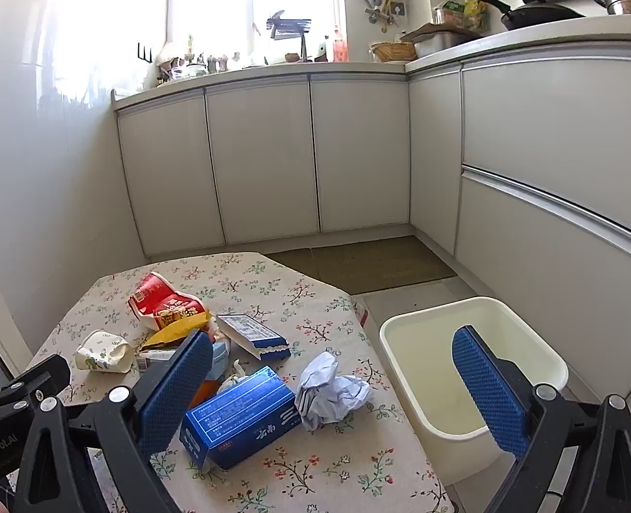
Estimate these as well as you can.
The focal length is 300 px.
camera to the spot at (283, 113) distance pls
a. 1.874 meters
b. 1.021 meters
b
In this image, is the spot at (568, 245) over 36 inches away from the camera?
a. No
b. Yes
a
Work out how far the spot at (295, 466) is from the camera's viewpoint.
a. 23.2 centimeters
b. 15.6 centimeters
a
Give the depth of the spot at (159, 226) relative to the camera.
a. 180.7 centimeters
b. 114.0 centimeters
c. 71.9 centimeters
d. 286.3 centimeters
b
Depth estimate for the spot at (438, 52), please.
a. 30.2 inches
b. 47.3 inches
a
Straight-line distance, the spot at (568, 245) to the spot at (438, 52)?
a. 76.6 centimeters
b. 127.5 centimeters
a
